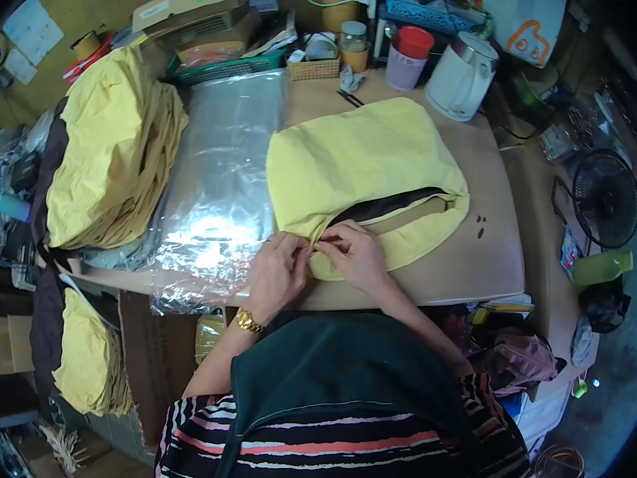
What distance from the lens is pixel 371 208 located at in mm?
441

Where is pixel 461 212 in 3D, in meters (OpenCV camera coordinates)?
(0.274, -0.051, 0.409)

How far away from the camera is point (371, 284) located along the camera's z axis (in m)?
0.340

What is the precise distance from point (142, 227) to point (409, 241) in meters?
0.504

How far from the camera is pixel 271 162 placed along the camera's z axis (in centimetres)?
38.1

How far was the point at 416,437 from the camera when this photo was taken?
14.2 cm

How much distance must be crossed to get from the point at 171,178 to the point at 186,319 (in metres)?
0.717

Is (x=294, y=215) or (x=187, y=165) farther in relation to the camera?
(x=187, y=165)

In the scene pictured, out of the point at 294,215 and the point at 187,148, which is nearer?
the point at 294,215

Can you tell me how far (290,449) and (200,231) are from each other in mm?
389

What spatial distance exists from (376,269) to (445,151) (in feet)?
0.859

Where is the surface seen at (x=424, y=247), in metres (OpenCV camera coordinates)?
(0.192, 0.015, 0.413)

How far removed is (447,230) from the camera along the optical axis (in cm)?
41.7

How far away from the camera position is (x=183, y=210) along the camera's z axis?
0.431 metres

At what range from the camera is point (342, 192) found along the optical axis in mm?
356

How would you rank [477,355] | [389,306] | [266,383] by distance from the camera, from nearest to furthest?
[266,383] → [389,306] → [477,355]

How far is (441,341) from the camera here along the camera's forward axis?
328mm

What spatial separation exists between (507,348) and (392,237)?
33.7 cm

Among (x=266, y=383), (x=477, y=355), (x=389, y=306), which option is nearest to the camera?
(x=266, y=383)

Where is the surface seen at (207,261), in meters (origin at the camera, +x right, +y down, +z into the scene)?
(-0.203, 0.041, 0.416)

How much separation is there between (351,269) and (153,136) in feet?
1.432

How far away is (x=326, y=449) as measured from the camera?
14.1 cm
